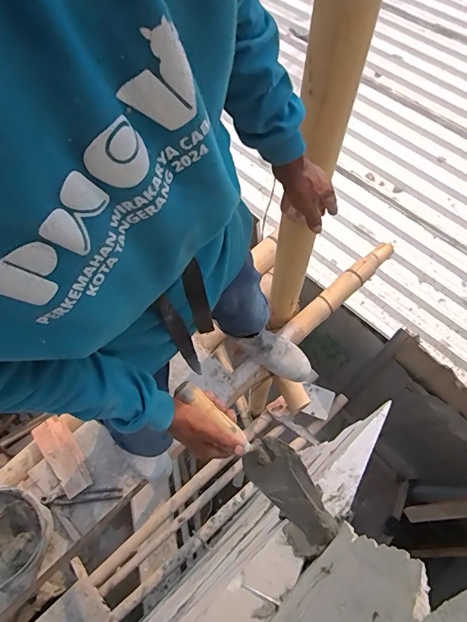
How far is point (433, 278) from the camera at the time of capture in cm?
243.4

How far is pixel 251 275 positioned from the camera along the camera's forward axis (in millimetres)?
723

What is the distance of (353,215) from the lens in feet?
8.890

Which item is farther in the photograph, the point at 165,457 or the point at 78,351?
the point at 165,457

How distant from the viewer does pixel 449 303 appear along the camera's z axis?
2.364 m

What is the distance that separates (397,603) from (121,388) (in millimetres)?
346

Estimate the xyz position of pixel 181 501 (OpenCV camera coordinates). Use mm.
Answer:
(-333, 1226, 2610)

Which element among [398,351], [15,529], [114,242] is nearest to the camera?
[114,242]

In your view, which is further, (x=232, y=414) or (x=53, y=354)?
(x=232, y=414)

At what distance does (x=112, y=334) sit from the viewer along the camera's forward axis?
369 mm

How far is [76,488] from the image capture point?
3.580ft

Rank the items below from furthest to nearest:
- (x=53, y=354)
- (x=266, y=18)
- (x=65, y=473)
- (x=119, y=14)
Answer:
(x=65, y=473), (x=266, y=18), (x=53, y=354), (x=119, y=14)

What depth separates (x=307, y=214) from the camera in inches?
23.62

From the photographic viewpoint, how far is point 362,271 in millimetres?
1362

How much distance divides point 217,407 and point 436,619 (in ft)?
1.230

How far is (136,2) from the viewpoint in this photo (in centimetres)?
19.5

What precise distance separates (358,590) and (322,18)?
657 mm

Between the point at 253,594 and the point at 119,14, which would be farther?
the point at 253,594

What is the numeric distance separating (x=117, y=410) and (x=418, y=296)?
227.3cm

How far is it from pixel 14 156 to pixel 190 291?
1.027ft

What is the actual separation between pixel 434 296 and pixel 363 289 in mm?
400

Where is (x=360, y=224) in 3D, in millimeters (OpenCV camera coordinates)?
(806, -537, 2682)
